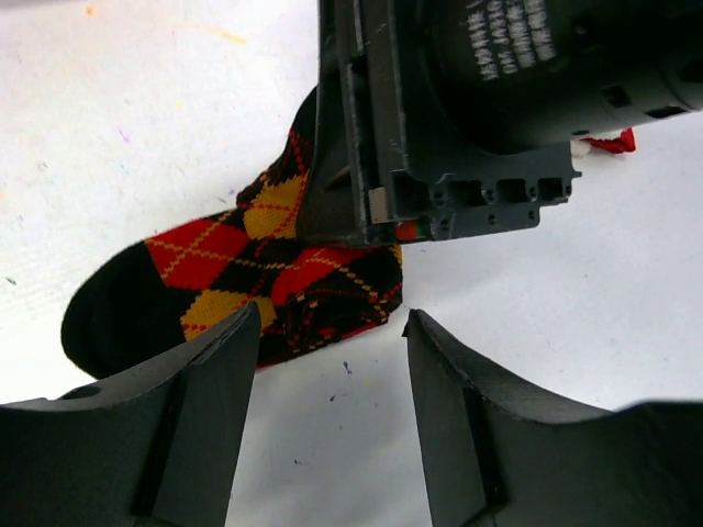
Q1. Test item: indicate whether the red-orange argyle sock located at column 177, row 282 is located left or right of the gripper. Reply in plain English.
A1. The red-orange argyle sock located at column 177, row 282 is positioned to the gripper's left.

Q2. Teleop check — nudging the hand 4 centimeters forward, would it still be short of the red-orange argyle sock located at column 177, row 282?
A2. No

